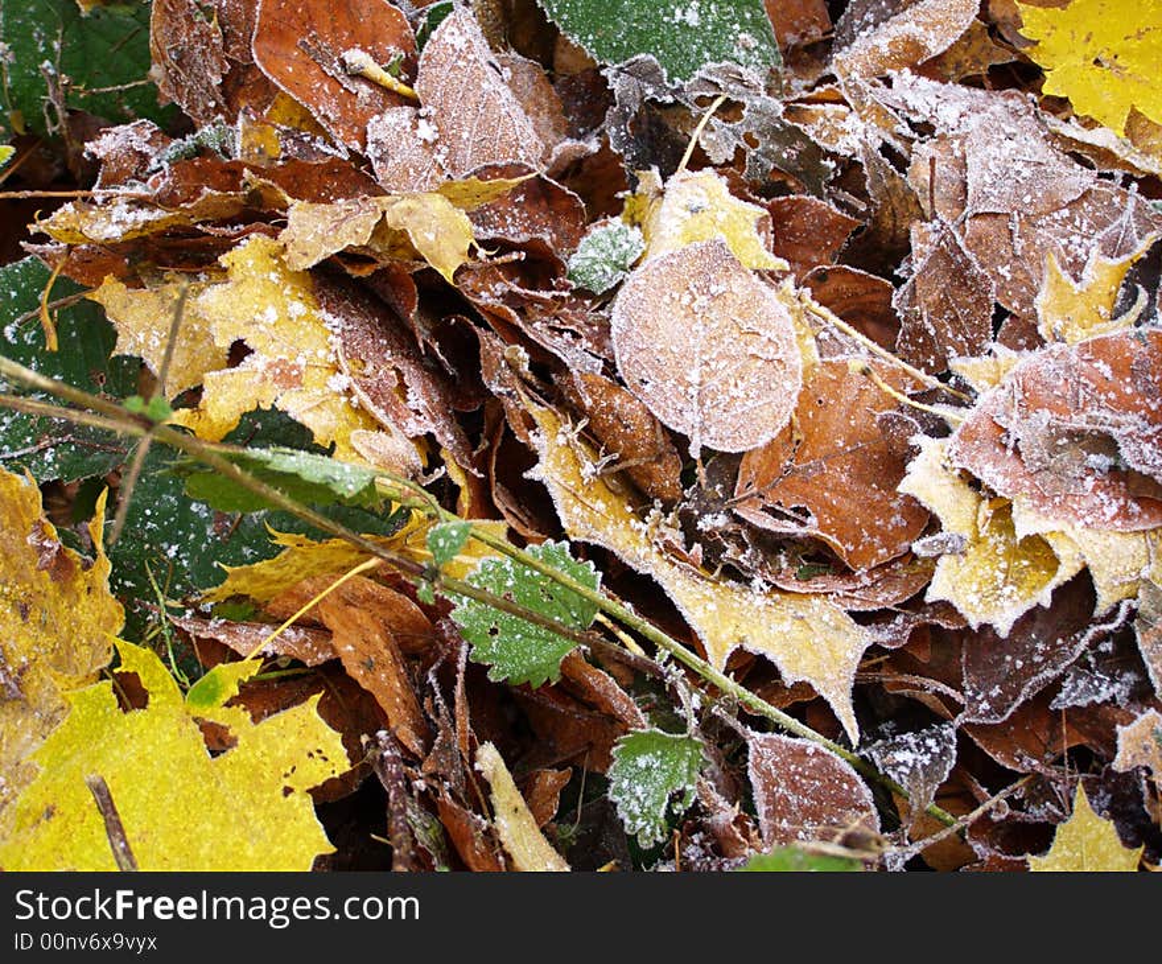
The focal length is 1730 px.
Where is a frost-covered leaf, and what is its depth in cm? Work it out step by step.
Location: (695, 590)
Endpoints: (534, 443), (858, 730)
Size in the image = sqrt((858 - 534)**2 + (730 - 443)**2) = 433 px
True size ~ 11.8 cm
Depth = focal length * true size / size in the image = 1730 * 11.8 / 433 = 47.1 cm
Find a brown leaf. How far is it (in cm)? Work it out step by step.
Location: (708, 346)
Endpoints: (650, 262), (769, 439)
Size in the image = sqrt((769 - 650)**2 + (439 - 262)**2) = 213 px
True size ~ 5.9 cm
Depth = focal length * true size / size in the image = 1730 * 5.9 / 213 = 47.9 cm
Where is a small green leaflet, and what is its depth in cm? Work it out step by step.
Location: (285, 480)
Endpoints: (188, 480), (373, 482)
Size in the image = sqrt((373 - 188)**2 + (482 - 480)**2) = 185 px
True size ~ 4.3 cm
Depth = focal length * true size / size in the image = 1730 * 4.3 / 185 = 40.2 cm
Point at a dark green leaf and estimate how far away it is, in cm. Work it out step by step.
Location: (519, 634)
Endpoints: (489, 678), (572, 557)
Size in the image = sqrt((572 - 489)**2 + (678 - 557)**2) = 147 px
True size ~ 3.8 cm
Depth = focal length * true size / size in the image = 1730 * 3.8 / 147 = 44.7 cm
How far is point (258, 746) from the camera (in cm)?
44.1
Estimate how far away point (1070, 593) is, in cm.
47.8
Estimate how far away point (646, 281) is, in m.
0.483
